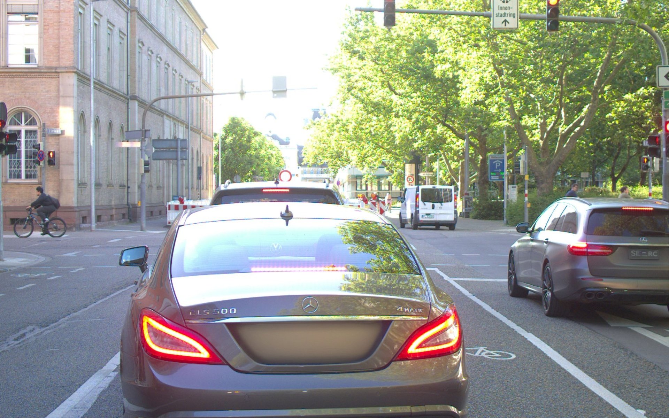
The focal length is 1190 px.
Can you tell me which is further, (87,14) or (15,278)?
(87,14)

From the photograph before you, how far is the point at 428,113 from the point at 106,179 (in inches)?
1304

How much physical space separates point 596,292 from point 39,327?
6.40 meters

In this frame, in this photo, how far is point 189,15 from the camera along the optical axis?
241ft

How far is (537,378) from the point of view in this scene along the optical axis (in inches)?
387

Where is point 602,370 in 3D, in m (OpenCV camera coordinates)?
(2.33, 1.42, 10.32)

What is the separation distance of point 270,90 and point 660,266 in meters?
35.2

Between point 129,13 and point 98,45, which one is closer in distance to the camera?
point 98,45

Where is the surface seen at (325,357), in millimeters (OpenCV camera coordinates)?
(-32, 730, 5757)

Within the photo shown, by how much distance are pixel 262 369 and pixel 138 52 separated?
51994mm

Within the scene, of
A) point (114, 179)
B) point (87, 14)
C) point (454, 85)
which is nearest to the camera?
point (87, 14)

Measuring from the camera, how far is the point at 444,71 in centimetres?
6537

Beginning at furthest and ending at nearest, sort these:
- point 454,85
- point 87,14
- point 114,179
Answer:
point 454,85 → point 114,179 → point 87,14

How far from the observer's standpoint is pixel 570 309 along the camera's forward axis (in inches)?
568

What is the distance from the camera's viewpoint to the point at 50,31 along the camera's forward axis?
44.4 meters

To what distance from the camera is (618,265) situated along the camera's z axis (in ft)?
44.8

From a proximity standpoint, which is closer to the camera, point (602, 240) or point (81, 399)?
point (81, 399)

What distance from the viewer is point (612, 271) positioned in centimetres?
1367

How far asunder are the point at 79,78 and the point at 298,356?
39951 millimetres

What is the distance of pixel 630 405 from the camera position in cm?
863

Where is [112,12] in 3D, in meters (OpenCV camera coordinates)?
(-9.19, -8.01, 49.92)

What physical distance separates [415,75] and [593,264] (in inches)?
2122

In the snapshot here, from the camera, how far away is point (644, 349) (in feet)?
39.0
